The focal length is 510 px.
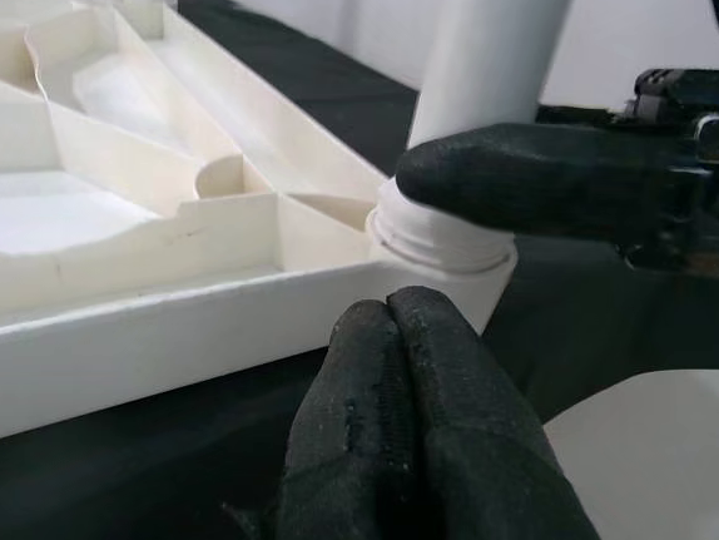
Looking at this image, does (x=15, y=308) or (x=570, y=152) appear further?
(x=15, y=308)

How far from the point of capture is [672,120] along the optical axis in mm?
118

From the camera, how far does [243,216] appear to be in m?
0.181

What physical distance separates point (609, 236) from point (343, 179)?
13.8 cm

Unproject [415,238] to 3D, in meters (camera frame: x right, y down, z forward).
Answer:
(0.016, -0.009, 0.151)

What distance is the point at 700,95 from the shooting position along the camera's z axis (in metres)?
0.116

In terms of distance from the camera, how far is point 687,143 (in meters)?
0.110

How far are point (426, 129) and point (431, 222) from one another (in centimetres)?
2.8

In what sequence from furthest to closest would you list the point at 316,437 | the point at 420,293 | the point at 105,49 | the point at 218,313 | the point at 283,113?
the point at 105,49 > the point at 283,113 > the point at 218,313 > the point at 420,293 > the point at 316,437

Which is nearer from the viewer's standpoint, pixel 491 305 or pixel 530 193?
pixel 530 193

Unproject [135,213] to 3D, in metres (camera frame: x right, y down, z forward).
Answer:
(-0.099, -0.025, 0.223)

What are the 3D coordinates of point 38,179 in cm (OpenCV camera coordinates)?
(-14.8, -4.2, 23.2)

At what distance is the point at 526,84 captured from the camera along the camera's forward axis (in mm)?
121

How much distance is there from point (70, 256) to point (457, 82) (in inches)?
4.83

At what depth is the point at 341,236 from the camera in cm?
16.9

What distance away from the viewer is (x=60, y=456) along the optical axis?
0.428 feet

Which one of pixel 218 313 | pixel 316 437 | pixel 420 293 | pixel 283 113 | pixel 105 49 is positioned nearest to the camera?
pixel 316 437

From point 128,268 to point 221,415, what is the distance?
5.9 cm

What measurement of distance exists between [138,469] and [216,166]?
0.112m

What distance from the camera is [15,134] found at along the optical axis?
0.221 m

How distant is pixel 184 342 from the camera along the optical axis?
13.5 centimetres

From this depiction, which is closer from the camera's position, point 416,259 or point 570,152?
point 570,152

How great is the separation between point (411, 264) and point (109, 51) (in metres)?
0.337
